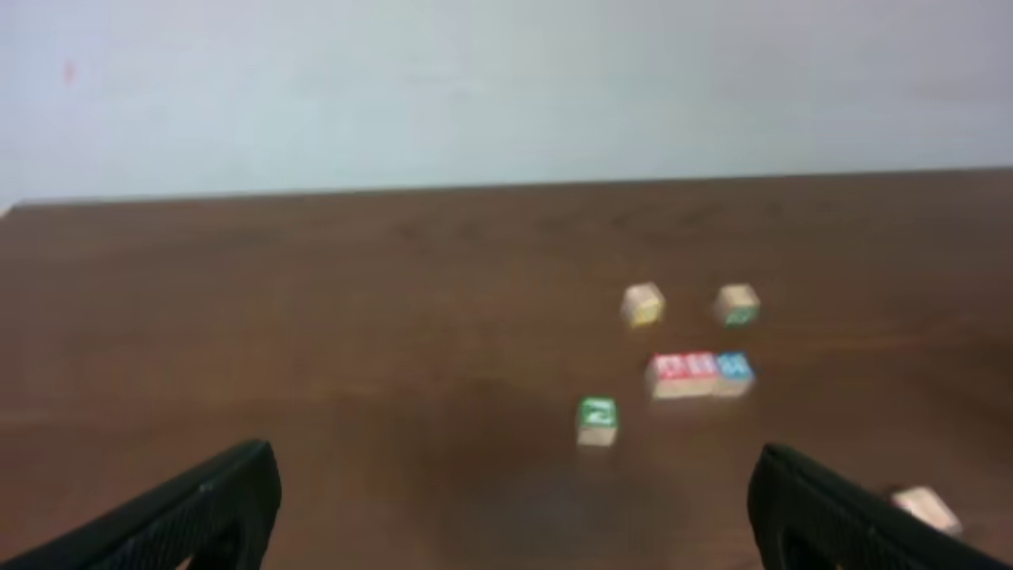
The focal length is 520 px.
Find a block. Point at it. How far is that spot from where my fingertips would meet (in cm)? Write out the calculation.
Where the fingertips would meet: pixel (504, 467), depth ≈ 9.5 cm
Block: pixel (599, 412), depth ≈ 44.6 cm
Forward = object depth - fingertip depth = 44.6 - 9.5 = 35.1 cm
Right of the fingertips ≈ 7.8 cm
Down from the fingertips ≈ 7.6 cm
Straight-line distance = √(forward² + right² + down²) = √(35.1² + 7.8² + 7.6²) = 36.8 cm
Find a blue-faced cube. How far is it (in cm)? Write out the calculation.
Position in the image: (736, 379)
Edge pixels: (734, 352), (734, 395)
Span in pixels = 395 - 352 = 43 px
True span ≈ 4.2 cm
Depth = focal length · true span / span in pixels = 520 · 4.2 / 43 = 50.8 cm
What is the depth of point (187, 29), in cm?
60.8
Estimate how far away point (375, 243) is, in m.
0.649
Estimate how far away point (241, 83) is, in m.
0.653
